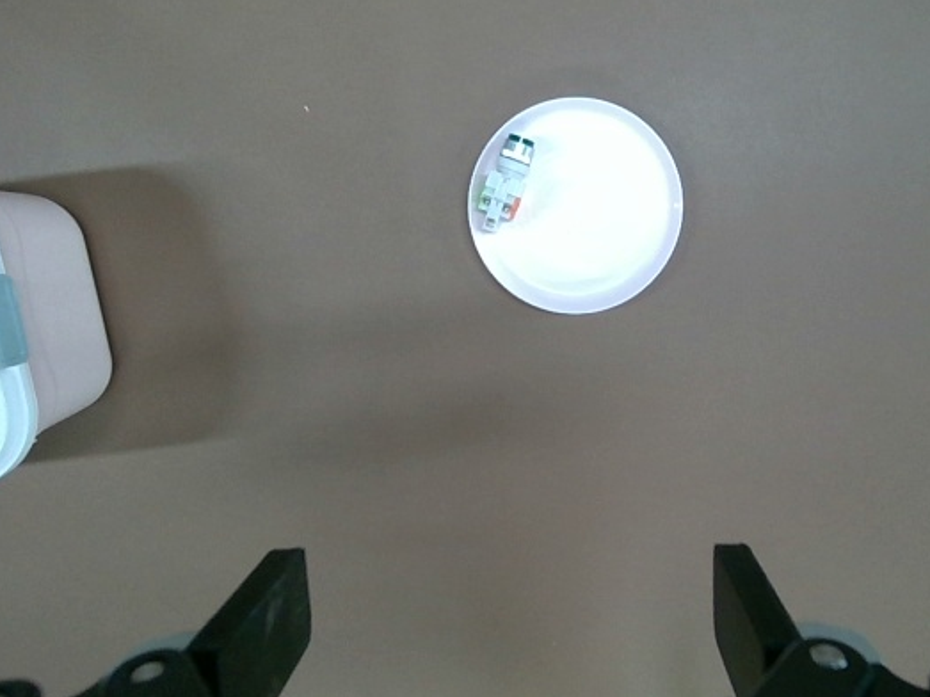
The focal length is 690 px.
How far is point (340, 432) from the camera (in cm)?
64.1
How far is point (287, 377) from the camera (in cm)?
63.4
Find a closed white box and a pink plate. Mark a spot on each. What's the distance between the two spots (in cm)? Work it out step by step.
Closed white box: pixel (20, 324), depth ≈ 48.5 cm
Pink plate: pixel (607, 235), depth ≈ 60.6 cm
Difference across the image ≈ 43.3 cm
Depth difference = 60.6 - 48.5 = 12.1 cm
Total distance = √(difference across the image² + depth difference²) = √(43.3² + 12.1²) = 45.0 cm
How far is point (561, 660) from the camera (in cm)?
67.2
